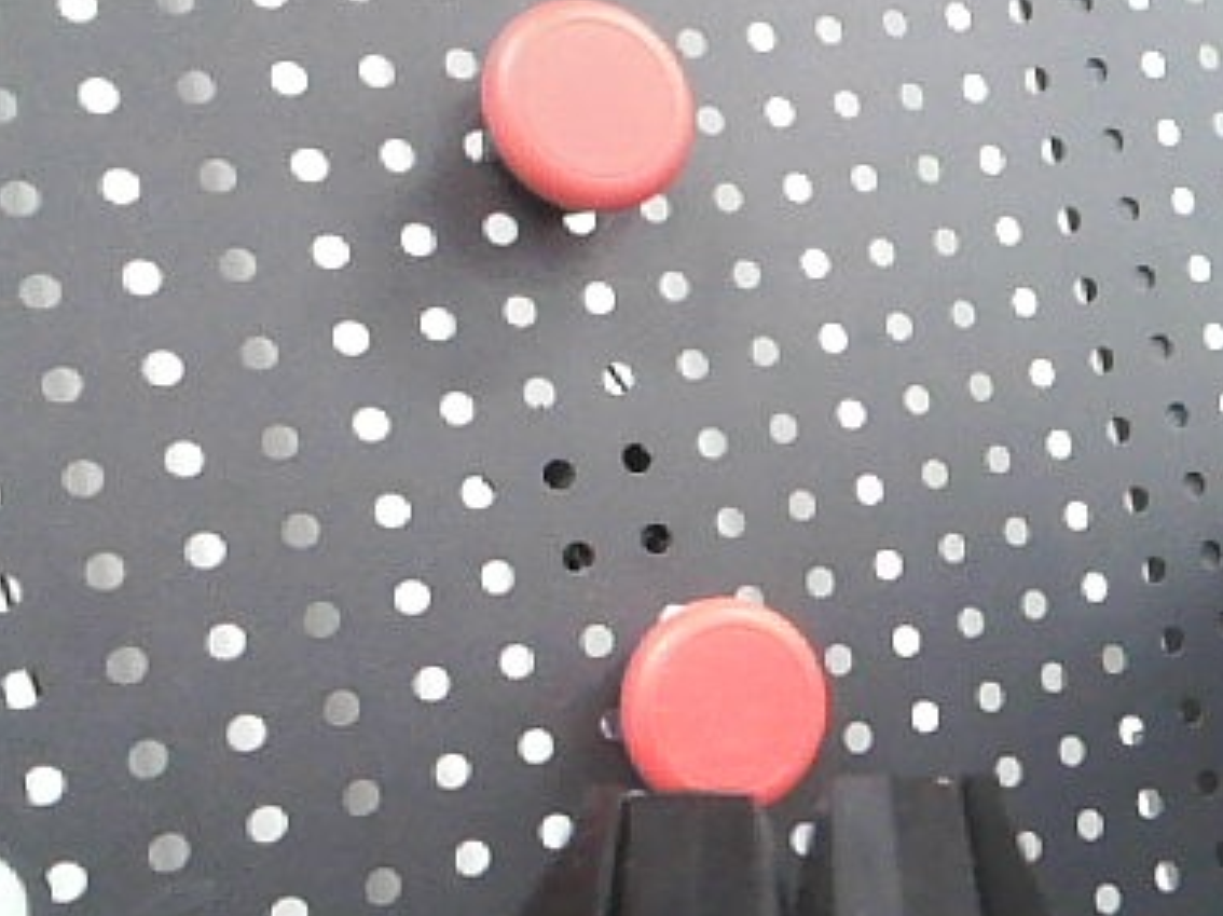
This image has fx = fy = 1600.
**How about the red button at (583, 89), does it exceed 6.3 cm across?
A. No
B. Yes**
A

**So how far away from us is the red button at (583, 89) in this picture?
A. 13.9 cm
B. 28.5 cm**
B

